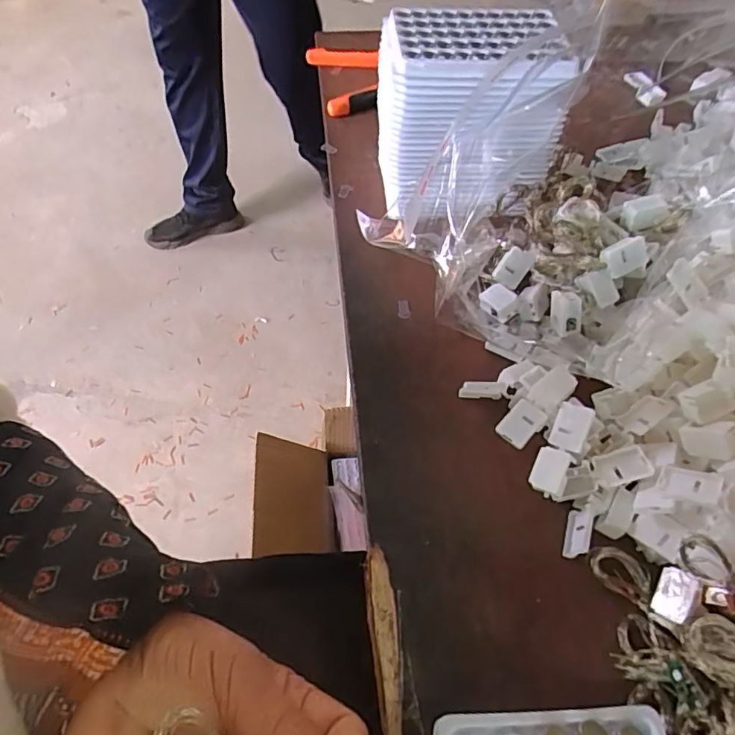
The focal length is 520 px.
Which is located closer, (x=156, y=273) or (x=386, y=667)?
(x=386, y=667)

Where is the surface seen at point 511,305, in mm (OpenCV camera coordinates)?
(101, -43, 374)

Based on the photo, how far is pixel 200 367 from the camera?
1219mm

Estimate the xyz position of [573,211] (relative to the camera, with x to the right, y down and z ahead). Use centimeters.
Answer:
(14.6, -11.0, 37.8)

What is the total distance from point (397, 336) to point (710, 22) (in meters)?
0.631

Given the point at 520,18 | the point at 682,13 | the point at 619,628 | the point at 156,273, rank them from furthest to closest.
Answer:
the point at 156,273
the point at 682,13
the point at 520,18
the point at 619,628

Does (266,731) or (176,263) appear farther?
(176,263)

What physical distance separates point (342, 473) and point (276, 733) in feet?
2.390

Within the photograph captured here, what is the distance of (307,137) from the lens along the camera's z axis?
1.347 m

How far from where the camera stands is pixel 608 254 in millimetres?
354

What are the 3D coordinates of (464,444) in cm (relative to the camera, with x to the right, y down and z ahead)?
(6.0, 4.8, 32.7)

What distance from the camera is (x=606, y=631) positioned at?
26.6cm

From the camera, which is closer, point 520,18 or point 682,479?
point 682,479

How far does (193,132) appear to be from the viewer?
1277 mm

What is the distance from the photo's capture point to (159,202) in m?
1.500

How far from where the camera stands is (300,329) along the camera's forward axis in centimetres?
130.1

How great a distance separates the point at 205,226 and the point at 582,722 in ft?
4.770

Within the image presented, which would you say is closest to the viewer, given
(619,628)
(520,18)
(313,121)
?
(619,628)

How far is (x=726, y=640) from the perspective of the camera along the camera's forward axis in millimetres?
232

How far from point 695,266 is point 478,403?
0.162 metres

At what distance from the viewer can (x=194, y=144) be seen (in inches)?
51.84

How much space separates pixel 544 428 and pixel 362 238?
7.94 inches

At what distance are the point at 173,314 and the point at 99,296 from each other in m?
0.221
